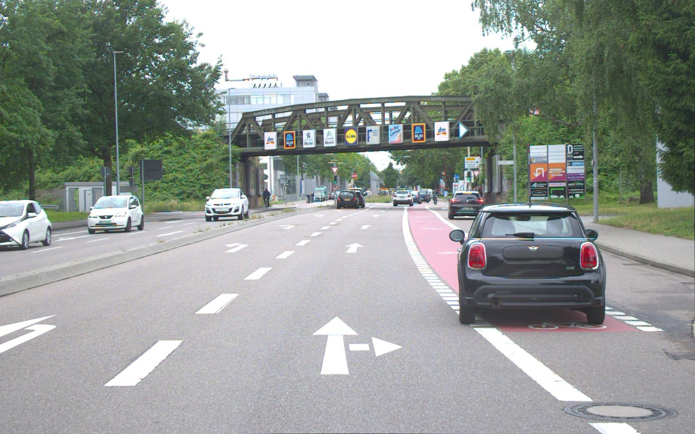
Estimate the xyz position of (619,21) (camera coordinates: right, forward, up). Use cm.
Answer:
(975, 4406, 675)

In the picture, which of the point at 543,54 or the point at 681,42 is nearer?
the point at 681,42

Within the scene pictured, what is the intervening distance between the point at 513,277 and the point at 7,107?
142 feet

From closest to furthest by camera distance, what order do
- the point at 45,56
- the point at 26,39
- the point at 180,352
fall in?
the point at 180,352 → the point at 26,39 → the point at 45,56

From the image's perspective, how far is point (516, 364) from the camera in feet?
36.4

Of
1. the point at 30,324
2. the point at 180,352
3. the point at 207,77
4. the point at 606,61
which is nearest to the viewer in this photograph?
the point at 180,352

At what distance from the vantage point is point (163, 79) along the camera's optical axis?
79265mm

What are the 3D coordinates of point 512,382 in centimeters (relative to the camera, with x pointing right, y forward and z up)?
(136, 1008, -137)

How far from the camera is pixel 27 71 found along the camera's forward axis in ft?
207

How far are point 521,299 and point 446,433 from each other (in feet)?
18.5

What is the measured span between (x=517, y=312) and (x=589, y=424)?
5303 millimetres

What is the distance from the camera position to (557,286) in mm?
13394

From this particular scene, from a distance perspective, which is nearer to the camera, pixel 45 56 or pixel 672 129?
pixel 672 129

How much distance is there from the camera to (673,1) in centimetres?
3612

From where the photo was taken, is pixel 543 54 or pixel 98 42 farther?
pixel 98 42

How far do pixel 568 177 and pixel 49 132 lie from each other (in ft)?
106

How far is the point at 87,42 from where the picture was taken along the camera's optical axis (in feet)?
248

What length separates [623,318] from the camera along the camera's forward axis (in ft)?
49.7

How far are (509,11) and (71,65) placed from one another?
2503cm

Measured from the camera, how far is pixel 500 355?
38.0 ft

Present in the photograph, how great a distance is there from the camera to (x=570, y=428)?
26.8 ft

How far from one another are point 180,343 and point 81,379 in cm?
246

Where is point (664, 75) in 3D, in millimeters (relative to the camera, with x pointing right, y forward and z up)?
(9378, 36454, 4019)
